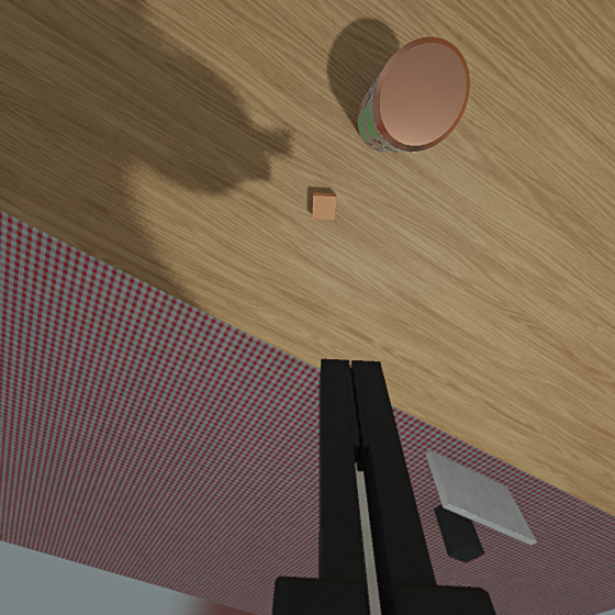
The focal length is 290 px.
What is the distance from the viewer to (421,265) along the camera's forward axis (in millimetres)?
380

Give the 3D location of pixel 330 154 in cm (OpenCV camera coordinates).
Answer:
(2.6, -17.4, 32.5)

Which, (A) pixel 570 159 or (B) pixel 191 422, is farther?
(B) pixel 191 422

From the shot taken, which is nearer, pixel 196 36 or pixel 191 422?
pixel 196 36

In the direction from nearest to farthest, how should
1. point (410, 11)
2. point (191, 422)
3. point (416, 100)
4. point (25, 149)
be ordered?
1. point (416, 100)
2. point (410, 11)
3. point (25, 149)
4. point (191, 422)

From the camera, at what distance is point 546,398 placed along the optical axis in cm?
47.5

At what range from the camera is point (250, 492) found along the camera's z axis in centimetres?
220.4

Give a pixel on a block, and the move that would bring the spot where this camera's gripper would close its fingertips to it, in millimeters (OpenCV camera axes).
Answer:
[324, 207], offset (0, -146, 193)

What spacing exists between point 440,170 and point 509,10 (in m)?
0.14

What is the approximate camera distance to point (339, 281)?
39.8 cm

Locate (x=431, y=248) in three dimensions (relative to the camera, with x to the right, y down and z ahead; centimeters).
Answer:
(16.0, -7.6, 36.9)

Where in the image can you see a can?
[415,98]

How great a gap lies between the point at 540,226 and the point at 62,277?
6.015 ft

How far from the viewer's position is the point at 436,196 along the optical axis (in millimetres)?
339

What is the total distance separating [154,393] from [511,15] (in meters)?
2.03

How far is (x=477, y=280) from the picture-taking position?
1.265 ft

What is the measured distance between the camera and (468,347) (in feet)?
1.43

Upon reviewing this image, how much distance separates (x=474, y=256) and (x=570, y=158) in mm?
133

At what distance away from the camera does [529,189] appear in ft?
1.08
